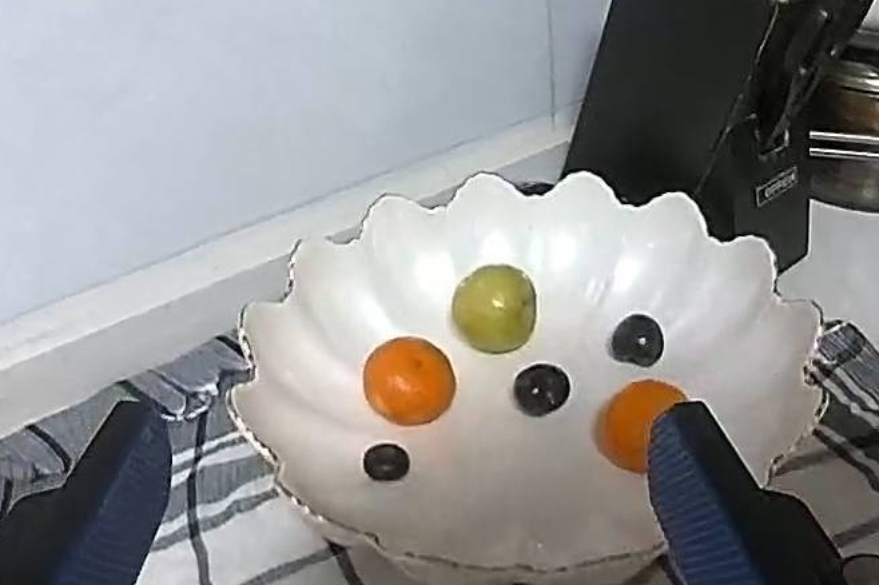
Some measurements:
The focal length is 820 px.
(1) Swinging the camera right or left would put the white scalloped bowl at x=738, y=307 closer to the centre of view. Which is it?
Solution: right
(2) Drag the white scalloped bowl at x=738, y=307 horizontally toward the nearest side edge of the frame. Which of its sides is at the back, right or left?
Solution: left
(3) Which way should the black knife block at x=726, y=80 be pushed to move it toward the middle of the photo, right or left?
Solution: left
(4) If pixel rows were numbered from the bottom of the photo upward, which of the black knife block at x=726, y=80 or the green fruit at x=493, y=307 would sit on a lower-numbered row?
Solution: the green fruit
